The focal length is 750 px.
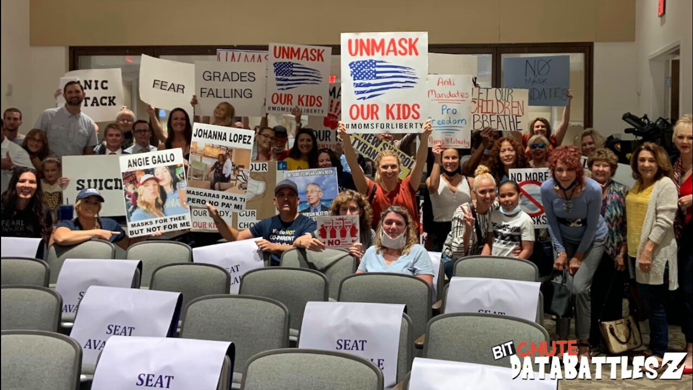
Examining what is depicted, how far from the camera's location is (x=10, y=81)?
10.8 meters

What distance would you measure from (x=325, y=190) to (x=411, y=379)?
3.54 m

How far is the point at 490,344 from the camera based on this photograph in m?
3.29

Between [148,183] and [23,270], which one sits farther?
[148,183]

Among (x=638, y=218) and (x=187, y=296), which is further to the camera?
(x=638, y=218)

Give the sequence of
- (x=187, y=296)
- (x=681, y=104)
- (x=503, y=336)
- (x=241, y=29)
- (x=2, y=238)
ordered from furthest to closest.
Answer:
(x=241, y=29) → (x=681, y=104) → (x=2, y=238) → (x=187, y=296) → (x=503, y=336)

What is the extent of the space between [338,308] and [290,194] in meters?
2.04

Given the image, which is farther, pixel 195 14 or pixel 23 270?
pixel 195 14

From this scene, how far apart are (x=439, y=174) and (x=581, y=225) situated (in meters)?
1.28

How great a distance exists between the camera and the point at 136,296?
3557 millimetres

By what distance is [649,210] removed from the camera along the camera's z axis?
17.1 feet

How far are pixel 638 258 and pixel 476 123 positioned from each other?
250 cm

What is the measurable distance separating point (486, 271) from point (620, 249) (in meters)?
1.55

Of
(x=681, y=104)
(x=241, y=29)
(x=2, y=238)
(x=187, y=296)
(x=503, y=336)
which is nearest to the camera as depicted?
(x=503, y=336)

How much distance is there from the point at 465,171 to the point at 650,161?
6.30 ft

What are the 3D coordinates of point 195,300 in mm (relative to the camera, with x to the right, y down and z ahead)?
(-731, 513, 3631)

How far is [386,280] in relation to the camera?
13.5 ft

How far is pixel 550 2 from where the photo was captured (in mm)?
10477

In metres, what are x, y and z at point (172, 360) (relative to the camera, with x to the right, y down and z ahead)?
(-0.63, 0.60, 2.72)

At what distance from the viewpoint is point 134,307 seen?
3529 mm

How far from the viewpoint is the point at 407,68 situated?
584cm

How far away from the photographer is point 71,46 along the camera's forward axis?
11.4 m

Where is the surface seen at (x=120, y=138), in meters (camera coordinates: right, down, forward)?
(-2.09, -0.52, 6.93)
